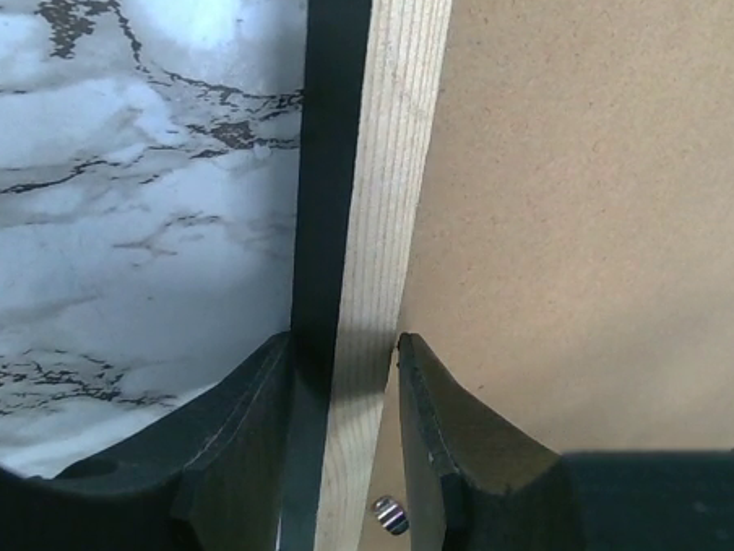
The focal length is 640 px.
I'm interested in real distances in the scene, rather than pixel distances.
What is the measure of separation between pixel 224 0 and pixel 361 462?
110mm

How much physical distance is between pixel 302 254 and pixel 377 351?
27mm

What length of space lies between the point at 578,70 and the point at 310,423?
101mm

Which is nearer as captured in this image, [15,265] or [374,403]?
[15,265]

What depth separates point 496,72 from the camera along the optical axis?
128 mm

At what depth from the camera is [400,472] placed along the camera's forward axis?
195 mm

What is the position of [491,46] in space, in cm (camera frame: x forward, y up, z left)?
(12.4, 4.5, -2.4)

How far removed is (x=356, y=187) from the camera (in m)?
0.115

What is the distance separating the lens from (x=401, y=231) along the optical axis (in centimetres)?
12.5

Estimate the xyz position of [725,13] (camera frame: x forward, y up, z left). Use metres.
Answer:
(0.153, 0.064, -0.088)

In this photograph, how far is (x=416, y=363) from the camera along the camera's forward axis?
121 millimetres

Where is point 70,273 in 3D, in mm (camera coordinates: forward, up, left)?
(114, 0, 53)

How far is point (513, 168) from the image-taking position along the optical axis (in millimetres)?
145

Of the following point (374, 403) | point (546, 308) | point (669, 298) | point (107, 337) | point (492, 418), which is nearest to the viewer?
point (492, 418)

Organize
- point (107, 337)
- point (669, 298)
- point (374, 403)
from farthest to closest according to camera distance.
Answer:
point (669, 298) → point (374, 403) → point (107, 337)

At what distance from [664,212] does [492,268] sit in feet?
0.211

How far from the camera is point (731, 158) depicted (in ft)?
0.619

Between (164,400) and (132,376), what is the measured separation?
0.012 m

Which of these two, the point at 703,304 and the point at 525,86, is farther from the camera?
the point at 703,304

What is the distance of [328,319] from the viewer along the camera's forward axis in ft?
0.436

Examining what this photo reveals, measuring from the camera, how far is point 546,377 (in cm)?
20.5
